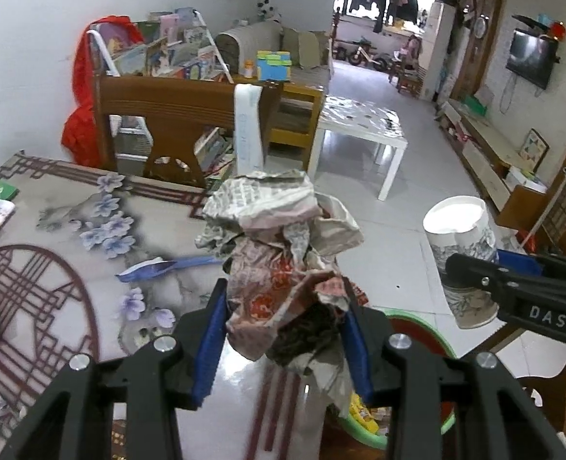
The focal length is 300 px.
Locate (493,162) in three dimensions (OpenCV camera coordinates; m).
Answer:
(1.765, -0.534, 2.014)

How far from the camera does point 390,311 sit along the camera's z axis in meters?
0.49

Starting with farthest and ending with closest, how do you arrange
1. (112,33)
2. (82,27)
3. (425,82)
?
(425,82), (112,33), (82,27)

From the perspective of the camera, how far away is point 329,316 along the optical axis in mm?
104

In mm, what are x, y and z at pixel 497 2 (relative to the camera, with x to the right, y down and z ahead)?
(2548, -2615, 2017)

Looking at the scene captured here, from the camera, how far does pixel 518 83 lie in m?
2.00

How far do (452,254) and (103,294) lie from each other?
42.5 cm

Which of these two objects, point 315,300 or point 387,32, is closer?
point 315,300

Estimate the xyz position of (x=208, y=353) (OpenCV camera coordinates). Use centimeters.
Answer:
(-2.2, 3.6, 8.1)

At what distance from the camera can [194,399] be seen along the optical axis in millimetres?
65

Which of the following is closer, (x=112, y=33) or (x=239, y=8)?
(x=112, y=33)

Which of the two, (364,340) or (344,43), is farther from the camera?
(344,43)

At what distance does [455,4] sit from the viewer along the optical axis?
118.60 inches

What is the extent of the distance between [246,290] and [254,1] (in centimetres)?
334.8

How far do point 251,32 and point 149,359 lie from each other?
2406mm

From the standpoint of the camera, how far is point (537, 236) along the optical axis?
157.1cm

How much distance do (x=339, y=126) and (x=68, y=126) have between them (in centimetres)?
139.6

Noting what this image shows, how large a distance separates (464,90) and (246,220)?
4.21m

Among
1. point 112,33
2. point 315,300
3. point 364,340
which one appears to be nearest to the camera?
point 364,340

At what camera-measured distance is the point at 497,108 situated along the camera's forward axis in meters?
2.42

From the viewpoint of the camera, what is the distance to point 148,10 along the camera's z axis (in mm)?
1008

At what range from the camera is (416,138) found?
279.2 cm

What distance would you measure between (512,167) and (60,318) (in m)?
2.67
